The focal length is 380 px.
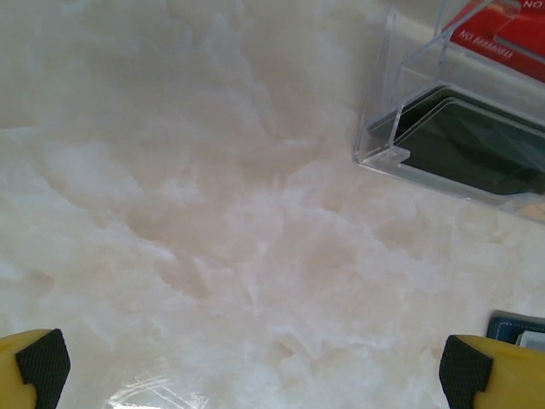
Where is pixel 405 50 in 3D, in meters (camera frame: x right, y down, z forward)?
(0.073, -0.084, 0.214)

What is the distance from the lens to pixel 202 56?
0.182 metres

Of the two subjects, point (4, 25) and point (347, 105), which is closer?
point (4, 25)

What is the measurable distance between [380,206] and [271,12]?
0.115 metres

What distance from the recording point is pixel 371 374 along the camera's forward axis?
0.213 metres

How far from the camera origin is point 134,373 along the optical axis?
17.6cm

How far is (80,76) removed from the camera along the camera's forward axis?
0.166 metres

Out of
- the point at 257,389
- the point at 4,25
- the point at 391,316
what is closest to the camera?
the point at 4,25

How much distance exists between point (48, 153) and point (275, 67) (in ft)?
0.375

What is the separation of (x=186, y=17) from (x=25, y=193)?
10.9 cm

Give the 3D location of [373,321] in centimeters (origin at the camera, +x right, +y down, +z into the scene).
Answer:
(5.6, 6.4, 21.2)

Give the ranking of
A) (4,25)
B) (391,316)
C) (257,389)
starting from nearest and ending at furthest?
(4,25) → (257,389) → (391,316)

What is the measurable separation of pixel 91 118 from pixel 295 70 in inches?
3.99

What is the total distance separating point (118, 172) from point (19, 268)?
0.060 m

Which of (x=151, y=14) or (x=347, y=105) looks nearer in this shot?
(x=151, y=14)

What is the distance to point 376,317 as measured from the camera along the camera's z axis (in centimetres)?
21.3

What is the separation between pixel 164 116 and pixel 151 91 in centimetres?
1.3

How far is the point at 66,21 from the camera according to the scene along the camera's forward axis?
164 mm

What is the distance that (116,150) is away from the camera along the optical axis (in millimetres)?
171

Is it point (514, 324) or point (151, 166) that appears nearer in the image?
point (151, 166)

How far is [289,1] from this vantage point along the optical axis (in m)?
0.194

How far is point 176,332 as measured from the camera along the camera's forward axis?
18.1 centimetres

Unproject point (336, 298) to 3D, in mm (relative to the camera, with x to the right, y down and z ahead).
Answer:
(34, 50, 205)
